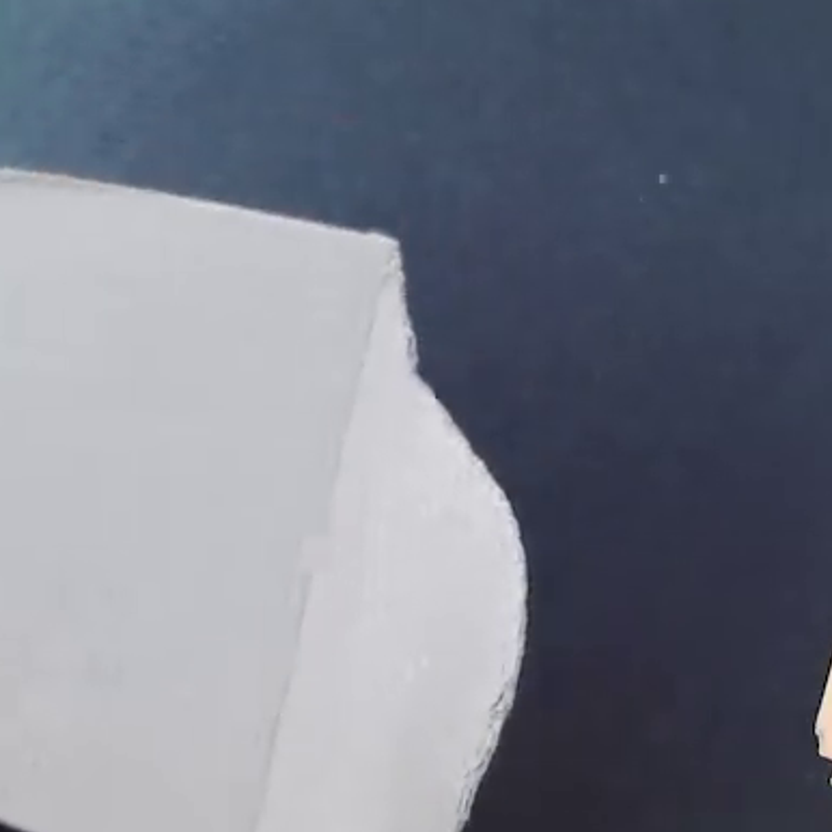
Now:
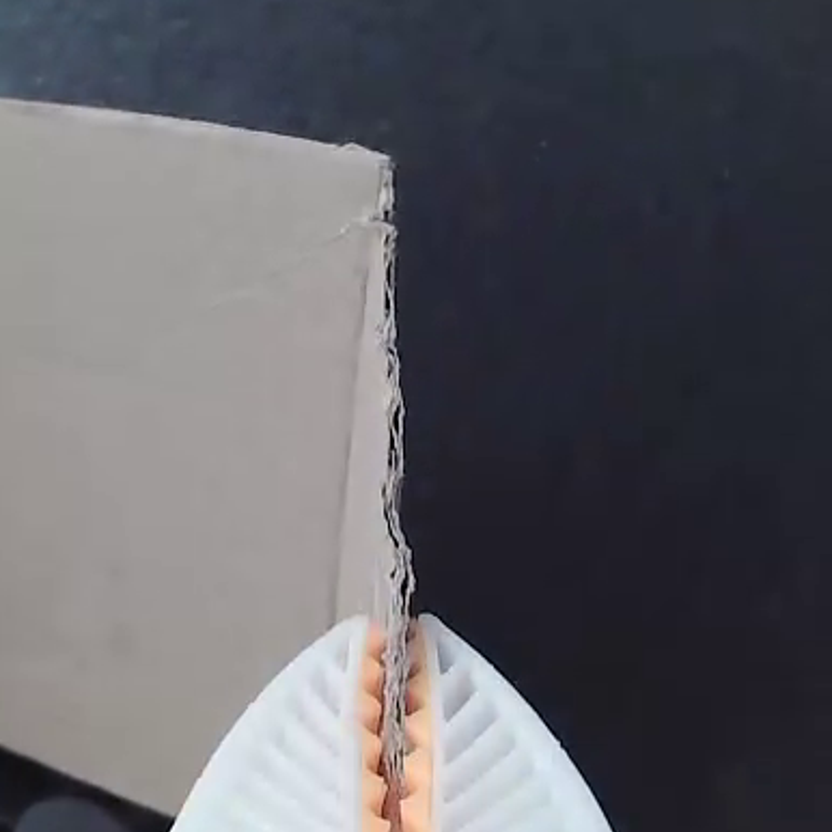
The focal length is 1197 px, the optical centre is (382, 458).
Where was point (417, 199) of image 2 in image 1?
hidden
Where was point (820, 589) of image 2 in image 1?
[674, 729]
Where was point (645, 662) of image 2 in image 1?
[515, 793]
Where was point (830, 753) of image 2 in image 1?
out of view
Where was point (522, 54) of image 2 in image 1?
[425, 259]
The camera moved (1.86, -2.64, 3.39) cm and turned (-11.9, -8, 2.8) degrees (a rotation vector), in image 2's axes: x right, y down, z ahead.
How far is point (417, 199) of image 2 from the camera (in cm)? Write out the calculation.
Same point in image 1: hidden, so can't triangulate
Depth: about 29.2 cm
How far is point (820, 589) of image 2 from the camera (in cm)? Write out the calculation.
Same point in image 1: (674, 729)
Lens distortion: too large to triangulate
Depth: about 26.5 cm
